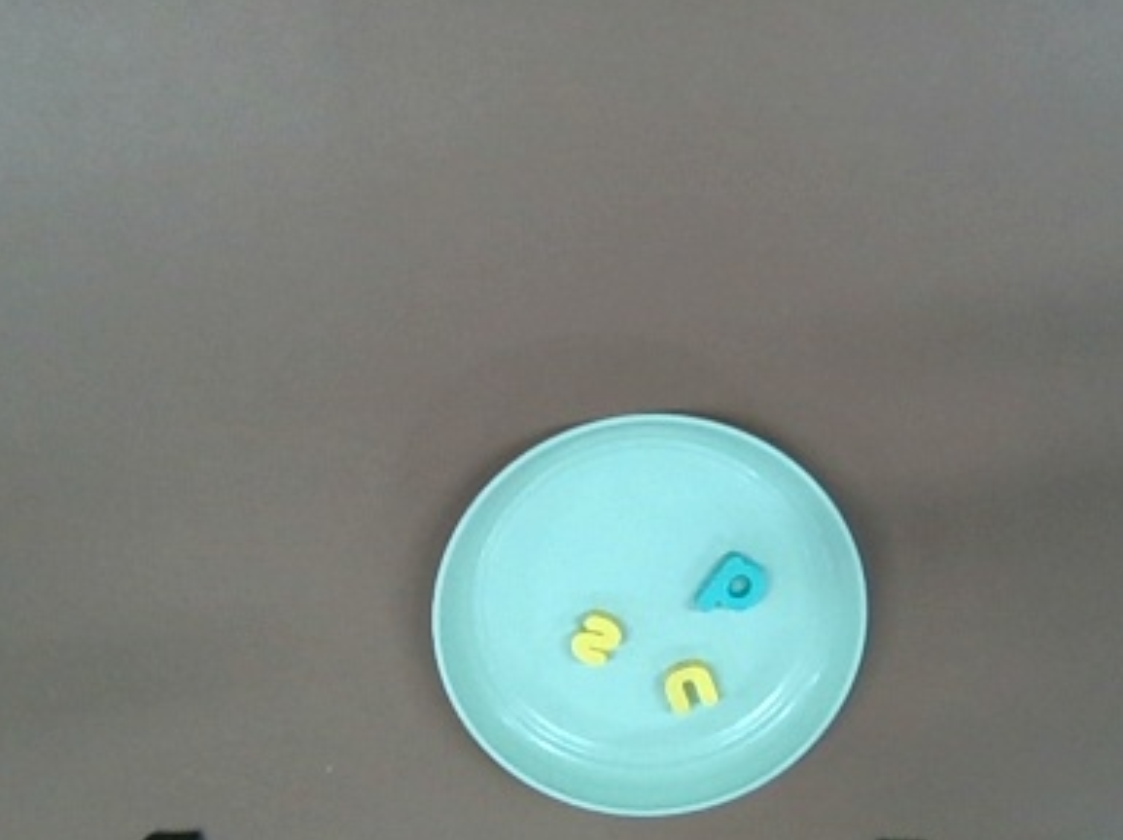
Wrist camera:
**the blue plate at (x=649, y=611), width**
Looks like 19.7 cm.

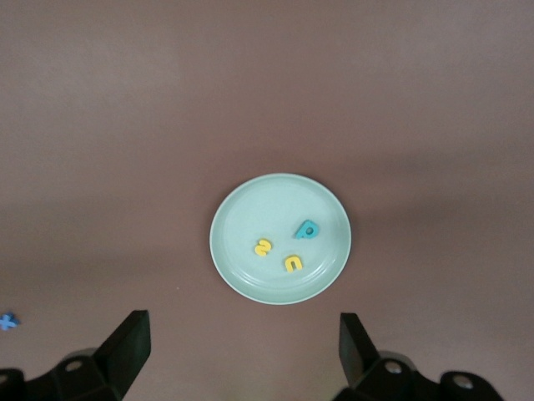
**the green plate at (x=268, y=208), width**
Looks like 19.7 cm.

